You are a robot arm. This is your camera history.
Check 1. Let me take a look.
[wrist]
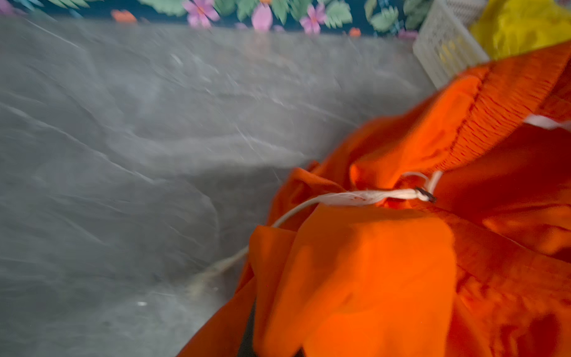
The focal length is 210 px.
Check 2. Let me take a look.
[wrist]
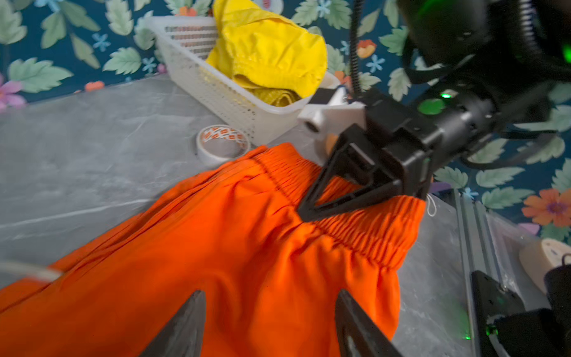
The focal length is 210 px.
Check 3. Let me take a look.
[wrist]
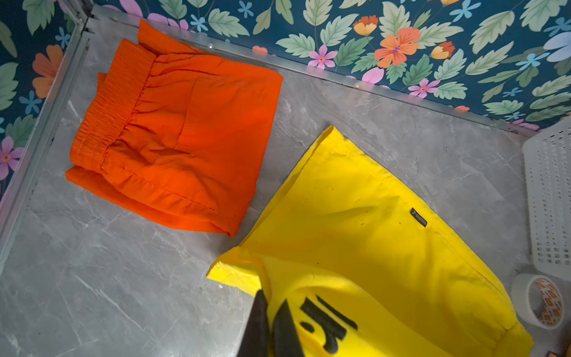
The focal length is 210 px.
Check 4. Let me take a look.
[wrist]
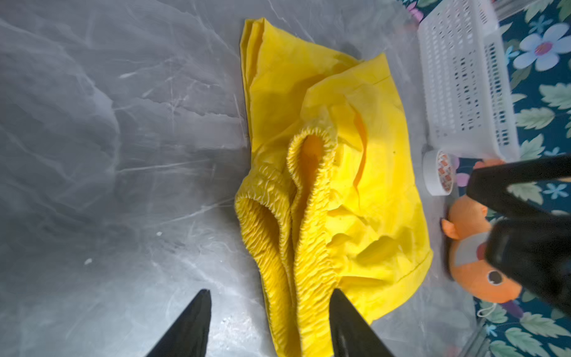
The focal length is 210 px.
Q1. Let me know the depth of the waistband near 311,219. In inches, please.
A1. 5.7 inches

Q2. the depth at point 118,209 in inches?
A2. 5.1 inches

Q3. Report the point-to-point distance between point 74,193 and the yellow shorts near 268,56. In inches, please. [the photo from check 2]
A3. 15.4 inches

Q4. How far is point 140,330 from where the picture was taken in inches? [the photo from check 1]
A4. 7.3 inches

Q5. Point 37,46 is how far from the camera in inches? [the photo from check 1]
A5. 10.6 inches

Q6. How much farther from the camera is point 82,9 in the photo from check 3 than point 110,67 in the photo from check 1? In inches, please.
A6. 3.2 inches

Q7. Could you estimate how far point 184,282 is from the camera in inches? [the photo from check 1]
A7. 8.3 inches

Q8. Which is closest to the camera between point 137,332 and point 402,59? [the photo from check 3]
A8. Point 137,332

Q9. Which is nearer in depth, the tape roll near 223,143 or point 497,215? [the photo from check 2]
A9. The tape roll near 223,143

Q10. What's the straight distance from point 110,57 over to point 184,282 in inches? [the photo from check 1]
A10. 12.8 inches

